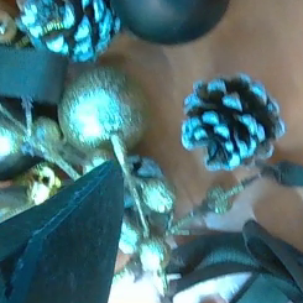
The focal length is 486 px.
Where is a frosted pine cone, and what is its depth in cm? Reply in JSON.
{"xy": [231, 115], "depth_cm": 18.5}
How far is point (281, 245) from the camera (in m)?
0.220
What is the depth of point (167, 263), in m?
0.213
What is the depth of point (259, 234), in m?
0.220
